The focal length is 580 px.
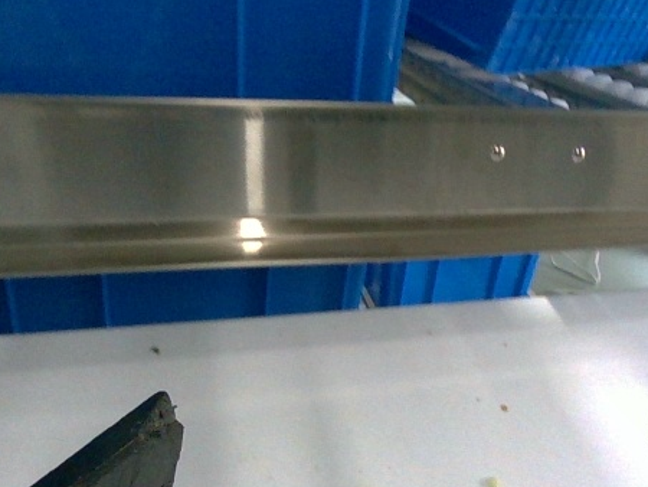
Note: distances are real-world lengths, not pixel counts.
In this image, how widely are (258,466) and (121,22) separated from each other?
0.829 feet

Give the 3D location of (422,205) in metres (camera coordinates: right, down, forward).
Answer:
(0.060, -0.023, 0.351)

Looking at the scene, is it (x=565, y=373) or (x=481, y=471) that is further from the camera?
(x=565, y=373)

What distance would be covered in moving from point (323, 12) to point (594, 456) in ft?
1.034

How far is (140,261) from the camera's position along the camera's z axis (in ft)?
1.103

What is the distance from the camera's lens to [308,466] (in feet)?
1.105

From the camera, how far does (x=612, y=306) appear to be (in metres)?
0.480

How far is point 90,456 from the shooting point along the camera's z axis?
83 millimetres

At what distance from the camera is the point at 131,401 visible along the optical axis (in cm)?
36.9

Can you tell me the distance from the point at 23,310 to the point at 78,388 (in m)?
0.353

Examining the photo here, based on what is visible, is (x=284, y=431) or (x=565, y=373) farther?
(x=565, y=373)

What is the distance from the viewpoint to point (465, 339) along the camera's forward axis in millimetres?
433

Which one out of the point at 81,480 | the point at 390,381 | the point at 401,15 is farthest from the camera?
the point at 390,381

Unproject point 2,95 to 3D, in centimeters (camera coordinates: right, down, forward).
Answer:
(-14.8, -6.8, 28.1)

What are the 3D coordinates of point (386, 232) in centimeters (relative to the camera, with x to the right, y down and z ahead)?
(3.9, -0.7, 35.6)

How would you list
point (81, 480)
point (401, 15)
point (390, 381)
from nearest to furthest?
point (81, 480), point (401, 15), point (390, 381)

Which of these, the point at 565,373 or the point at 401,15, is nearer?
the point at 401,15

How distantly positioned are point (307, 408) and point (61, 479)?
0.996 ft

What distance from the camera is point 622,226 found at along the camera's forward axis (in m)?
0.394

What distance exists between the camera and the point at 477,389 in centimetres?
39.2

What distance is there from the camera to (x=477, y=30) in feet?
1.898

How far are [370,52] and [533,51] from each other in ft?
1.210

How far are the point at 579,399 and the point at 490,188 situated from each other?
16.8 cm
